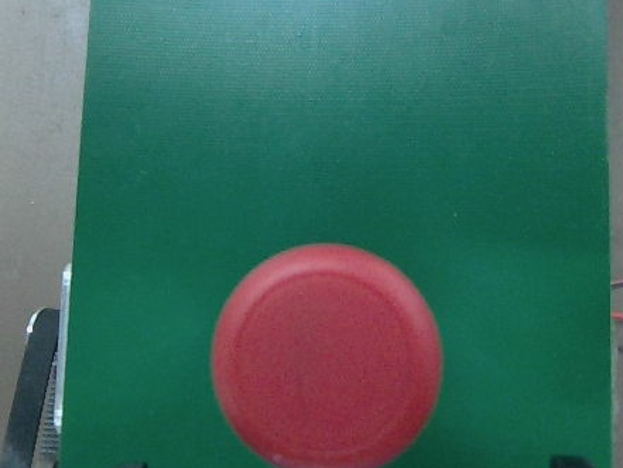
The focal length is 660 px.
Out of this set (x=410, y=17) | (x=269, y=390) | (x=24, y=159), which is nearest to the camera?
(x=269, y=390)

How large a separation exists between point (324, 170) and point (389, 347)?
6.0cm

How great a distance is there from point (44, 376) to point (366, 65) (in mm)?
136

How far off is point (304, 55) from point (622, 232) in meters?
0.140

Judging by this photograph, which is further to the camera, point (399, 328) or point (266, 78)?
point (266, 78)

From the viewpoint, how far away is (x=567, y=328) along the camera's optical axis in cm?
17.4

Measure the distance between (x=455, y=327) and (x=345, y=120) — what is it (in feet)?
0.210

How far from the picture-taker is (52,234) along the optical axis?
265 mm

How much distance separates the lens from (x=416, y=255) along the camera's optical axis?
0.588 feet

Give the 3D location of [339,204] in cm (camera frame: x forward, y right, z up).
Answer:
(18.2, 0.8, 0.8)

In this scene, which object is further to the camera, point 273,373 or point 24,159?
point 24,159

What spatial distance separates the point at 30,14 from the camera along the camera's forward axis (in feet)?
0.903

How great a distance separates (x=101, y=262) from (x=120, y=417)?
0.144 ft

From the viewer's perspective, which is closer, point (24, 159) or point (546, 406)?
point (546, 406)

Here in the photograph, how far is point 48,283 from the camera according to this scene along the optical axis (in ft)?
0.861

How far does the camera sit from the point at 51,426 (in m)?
0.196

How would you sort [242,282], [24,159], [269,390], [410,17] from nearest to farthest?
[269,390]
[242,282]
[410,17]
[24,159]

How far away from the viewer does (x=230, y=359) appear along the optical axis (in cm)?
14.7

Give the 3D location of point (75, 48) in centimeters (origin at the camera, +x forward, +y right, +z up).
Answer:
(27.2, -9.8, 7.7)

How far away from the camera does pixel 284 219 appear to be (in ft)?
0.601

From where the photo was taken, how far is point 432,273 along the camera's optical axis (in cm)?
17.8

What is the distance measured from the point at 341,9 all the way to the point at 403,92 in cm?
3.0

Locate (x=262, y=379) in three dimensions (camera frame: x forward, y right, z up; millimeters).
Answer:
(144, -11, -32)
